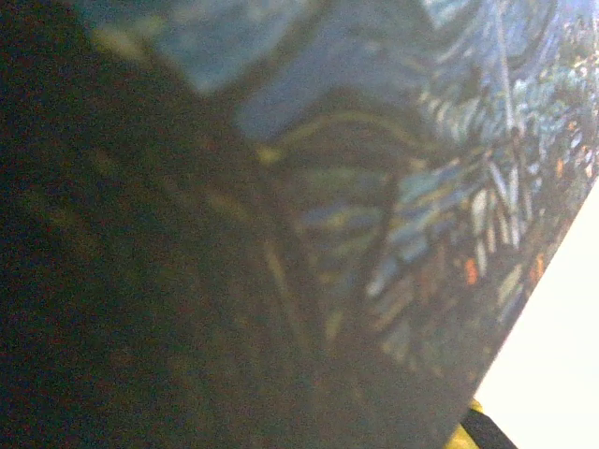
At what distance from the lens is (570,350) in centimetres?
51.4

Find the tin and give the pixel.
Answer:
(374, 187)

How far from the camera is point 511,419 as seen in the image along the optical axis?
0.528 meters

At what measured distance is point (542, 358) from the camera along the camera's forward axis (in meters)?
0.528

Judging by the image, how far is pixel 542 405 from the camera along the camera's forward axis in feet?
1.685

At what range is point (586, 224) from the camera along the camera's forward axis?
1.786 ft

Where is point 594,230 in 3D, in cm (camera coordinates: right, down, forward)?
(44.4, 0.7, 53.7)

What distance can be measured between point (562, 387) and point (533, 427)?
0.070 metres

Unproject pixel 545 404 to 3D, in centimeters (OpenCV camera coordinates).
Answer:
(35.4, 25.2, 51.3)

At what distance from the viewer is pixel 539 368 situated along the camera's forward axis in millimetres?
527

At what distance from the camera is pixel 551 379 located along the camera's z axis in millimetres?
516

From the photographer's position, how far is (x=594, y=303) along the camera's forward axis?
514 millimetres
